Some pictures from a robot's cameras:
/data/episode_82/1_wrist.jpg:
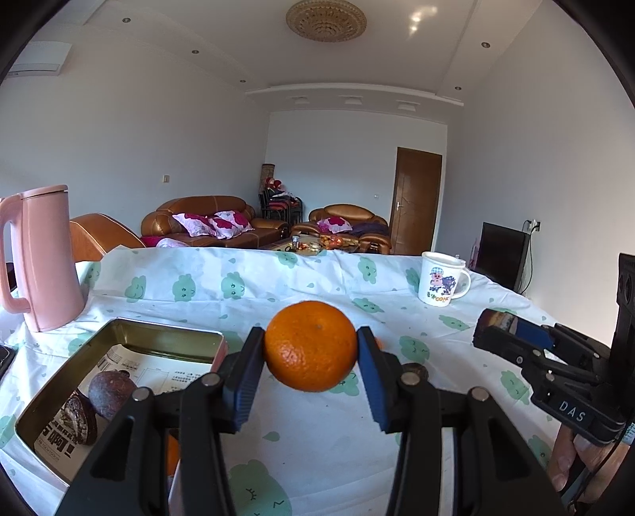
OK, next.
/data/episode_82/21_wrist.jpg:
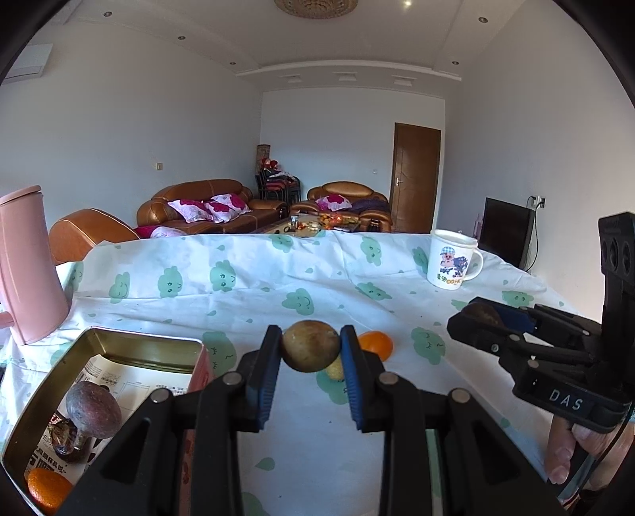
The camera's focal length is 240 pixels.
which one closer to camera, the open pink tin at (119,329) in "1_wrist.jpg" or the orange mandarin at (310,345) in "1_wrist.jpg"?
orange mandarin
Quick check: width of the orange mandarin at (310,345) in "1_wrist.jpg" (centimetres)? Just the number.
4.2
